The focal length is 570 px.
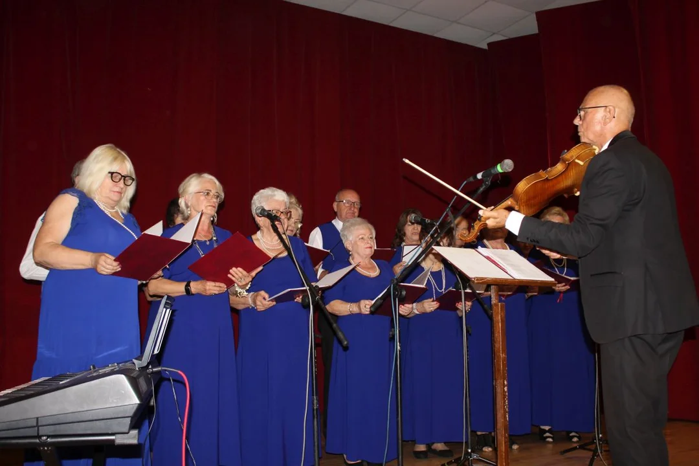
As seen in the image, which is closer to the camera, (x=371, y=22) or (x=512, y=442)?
(x=512, y=442)

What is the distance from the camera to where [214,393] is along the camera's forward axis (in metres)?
3.16

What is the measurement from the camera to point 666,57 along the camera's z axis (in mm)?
5176

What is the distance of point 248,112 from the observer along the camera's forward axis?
17.1 feet

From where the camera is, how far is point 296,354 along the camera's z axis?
346 centimetres

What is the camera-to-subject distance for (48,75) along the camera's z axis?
14.4 feet

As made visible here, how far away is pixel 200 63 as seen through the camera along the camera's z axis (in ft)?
16.4

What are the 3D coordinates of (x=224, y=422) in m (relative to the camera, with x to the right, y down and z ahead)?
(-0.71, 1.07, 3.20)

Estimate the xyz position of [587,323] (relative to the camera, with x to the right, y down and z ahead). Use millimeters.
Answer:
(996, 381, 2383)

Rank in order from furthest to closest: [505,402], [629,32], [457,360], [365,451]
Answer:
[629,32] > [457,360] > [365,451] > [505,402]

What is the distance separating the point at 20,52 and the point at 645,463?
4.75 metres

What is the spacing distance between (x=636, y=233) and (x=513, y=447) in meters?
2.43

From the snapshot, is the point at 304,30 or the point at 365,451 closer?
the point at 365,451

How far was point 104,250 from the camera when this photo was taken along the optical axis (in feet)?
8.49

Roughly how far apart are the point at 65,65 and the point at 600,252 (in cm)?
411

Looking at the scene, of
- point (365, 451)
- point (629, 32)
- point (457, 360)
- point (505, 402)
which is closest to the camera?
point (505, 402)

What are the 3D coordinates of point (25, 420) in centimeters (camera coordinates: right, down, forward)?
(-87, 50, 153)

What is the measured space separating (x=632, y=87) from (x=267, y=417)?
4.55 metres

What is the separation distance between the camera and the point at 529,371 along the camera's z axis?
179 inches

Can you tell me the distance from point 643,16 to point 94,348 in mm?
5407

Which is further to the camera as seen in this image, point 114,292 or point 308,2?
point 308,2

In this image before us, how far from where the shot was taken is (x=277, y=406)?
3375 millimetres

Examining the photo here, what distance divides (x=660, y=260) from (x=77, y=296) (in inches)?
96.6
